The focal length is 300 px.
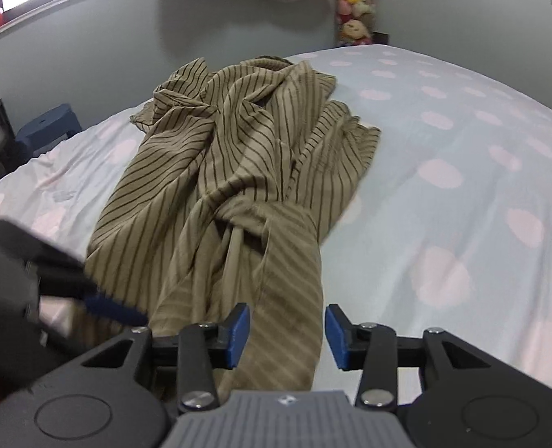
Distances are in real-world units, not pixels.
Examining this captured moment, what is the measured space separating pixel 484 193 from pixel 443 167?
0.073m

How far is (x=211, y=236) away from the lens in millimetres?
266

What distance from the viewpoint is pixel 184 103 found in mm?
413

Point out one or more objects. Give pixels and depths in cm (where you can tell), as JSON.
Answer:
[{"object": "window sill", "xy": [49, 4]}, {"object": "dark blue stool", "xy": [49, 126], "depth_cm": 77.5}]

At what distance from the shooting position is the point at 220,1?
1.220 meters

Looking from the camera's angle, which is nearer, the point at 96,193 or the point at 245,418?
the point at 245,418

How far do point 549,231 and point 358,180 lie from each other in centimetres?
28.8

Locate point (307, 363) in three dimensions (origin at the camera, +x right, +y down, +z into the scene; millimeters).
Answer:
(23, 104, 212)

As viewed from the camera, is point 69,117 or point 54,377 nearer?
point 54,377

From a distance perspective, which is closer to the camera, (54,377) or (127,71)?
(54,377)

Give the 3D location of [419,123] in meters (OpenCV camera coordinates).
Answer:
(0.261, -0.187, 0.497)

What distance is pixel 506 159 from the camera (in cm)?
41.5

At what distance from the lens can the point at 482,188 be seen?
360 mm

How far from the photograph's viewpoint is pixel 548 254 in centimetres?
26.8

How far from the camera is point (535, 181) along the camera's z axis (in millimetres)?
371

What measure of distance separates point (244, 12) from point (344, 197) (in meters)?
1.485

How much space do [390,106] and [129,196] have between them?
1.635 feet

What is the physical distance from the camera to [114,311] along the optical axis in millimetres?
204
